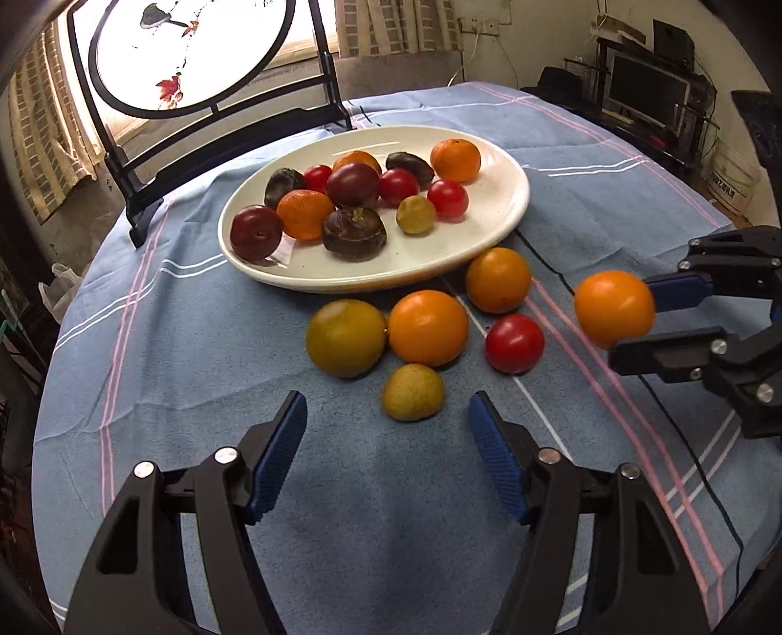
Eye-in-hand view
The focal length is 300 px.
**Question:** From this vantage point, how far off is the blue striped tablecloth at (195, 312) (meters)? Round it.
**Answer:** 0.20

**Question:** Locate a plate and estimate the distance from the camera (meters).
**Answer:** (508, 215), 0.18 m

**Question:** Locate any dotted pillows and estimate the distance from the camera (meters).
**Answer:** no dotted pillows visible

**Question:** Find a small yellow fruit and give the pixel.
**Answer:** (413, 392)

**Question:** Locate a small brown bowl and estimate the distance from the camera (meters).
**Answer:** can't see any small brown bowl

